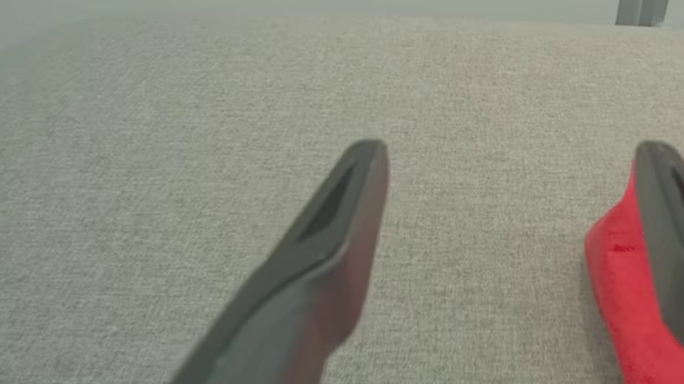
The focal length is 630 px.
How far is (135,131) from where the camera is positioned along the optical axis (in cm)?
34.2

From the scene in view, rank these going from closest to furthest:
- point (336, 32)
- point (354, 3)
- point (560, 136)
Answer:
point (560, 136), point (336, 32), point (354, 3)

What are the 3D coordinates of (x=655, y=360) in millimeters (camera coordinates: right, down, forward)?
(96, 54, 182)

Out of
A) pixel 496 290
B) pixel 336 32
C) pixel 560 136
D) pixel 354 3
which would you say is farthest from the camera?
pixel 354 3

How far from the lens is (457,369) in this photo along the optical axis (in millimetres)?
214

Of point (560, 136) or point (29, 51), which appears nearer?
point (560, 136)

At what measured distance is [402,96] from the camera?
0.35 meters

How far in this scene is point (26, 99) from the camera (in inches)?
14.88

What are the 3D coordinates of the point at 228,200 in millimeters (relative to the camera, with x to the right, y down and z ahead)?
(-48, 3, 292)

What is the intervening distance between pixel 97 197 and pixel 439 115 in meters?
0.16

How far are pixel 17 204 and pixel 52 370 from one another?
0.10 m

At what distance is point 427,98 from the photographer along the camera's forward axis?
0.34 meters

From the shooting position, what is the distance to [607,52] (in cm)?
37.6

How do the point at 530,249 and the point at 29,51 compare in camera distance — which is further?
the point at 29,51

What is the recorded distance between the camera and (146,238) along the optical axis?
0.28m

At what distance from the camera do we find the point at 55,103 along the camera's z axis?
1.221ft

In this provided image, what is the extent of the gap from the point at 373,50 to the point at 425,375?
0.24 metres

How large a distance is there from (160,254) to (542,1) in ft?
1.83

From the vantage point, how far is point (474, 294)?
23.5cm

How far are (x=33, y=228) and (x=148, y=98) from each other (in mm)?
102

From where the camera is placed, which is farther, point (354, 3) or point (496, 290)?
point (354, 3)

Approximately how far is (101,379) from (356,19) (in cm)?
28.7

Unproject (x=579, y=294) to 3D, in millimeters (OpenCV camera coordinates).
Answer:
(89, 40, 228)
